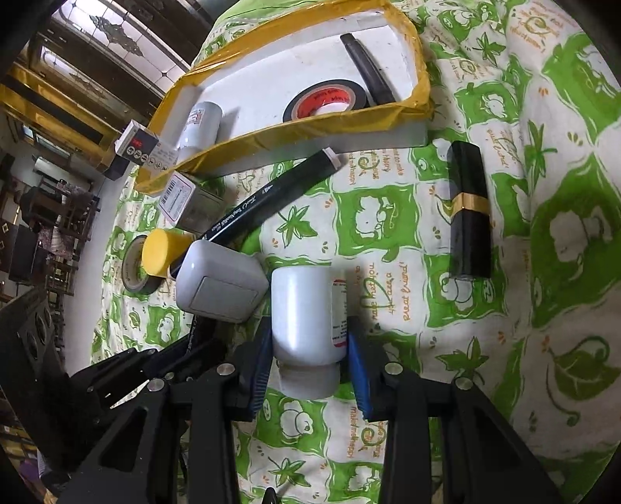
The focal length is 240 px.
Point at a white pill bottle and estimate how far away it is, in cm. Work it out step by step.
Location: (306, 310)
Opposite edges: (272, 332), (346, 332)
Apparent span = 346 - 272 = 74 px
Real span ~ 3.3 cm
Depth = focal length * real span / apparent span = 240 * 3.3 / 74 = 10.7 cm
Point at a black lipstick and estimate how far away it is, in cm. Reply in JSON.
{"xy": [468, 209], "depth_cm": 9.3}
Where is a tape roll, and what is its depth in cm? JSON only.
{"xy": [326, 101], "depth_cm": 15.1}
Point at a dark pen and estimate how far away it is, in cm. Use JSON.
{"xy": [369, 69], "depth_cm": 13.1}
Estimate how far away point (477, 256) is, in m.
0.089
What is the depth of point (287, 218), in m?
0.144
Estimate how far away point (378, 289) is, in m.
0.113
